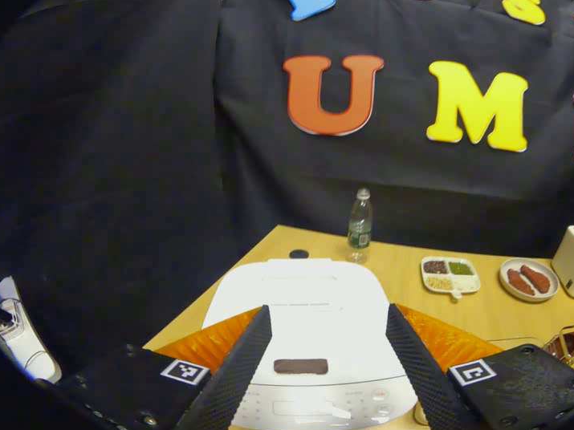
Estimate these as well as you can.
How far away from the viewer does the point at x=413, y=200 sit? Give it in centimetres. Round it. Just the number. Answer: 70
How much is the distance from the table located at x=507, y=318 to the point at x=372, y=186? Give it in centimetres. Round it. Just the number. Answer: 56
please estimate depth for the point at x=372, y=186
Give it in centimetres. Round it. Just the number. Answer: 73
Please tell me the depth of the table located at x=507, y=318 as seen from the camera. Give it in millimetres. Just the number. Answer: 339
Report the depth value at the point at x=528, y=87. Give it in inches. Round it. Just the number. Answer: 16
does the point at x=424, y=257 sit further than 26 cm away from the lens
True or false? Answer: True.
